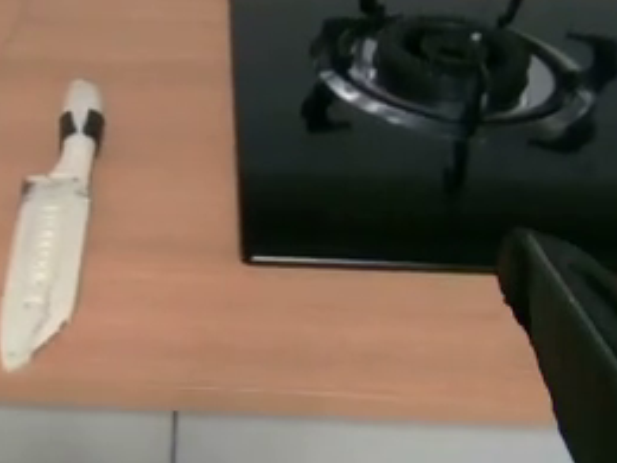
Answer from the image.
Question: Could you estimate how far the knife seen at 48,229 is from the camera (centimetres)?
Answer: 44.5

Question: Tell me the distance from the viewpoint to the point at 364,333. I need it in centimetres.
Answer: 44.4

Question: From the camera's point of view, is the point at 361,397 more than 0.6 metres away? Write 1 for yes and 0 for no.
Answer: 0

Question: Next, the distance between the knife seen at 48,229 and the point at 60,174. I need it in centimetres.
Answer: 5.5

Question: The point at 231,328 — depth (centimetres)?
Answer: 43.0

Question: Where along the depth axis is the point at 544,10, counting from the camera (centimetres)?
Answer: 82.9

